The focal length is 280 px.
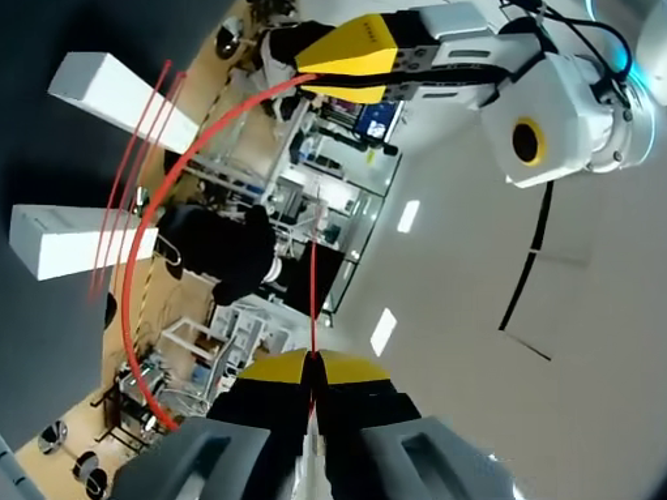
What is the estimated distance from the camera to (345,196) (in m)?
5.871

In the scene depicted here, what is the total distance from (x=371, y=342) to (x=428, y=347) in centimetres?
162.2

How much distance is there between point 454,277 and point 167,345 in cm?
343.7

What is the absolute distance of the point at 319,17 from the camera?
7.388 feet

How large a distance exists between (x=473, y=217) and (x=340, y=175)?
333.5 centimetres

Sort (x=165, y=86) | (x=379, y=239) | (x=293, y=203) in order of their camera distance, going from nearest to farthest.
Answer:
(x=165, y=86) < (x=293, y=203) < (x=379, y=239)

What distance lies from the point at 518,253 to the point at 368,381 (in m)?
2.217

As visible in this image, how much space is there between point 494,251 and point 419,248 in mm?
1667

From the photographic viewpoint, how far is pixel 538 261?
1532 millimetres

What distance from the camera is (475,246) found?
96.54 inches

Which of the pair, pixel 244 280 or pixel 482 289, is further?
pixel 482 289

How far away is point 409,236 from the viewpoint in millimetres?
4390

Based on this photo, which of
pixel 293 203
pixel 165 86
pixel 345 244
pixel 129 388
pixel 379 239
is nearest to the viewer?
pixel 165 86

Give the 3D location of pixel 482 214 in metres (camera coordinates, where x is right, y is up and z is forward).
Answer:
(1.530, 0.335, 2.513)

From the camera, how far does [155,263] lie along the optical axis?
2033 mm

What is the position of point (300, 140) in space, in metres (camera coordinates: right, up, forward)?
(-0.234, 0.805, 1.905)

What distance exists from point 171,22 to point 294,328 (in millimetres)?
4784

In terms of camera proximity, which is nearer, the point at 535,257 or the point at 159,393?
the point at 535,257

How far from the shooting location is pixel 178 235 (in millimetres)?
1296

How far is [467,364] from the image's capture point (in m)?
1.850

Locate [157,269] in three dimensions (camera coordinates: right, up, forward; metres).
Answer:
(-1.559, -0.199, 2.090)

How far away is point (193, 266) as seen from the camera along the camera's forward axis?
1411mm
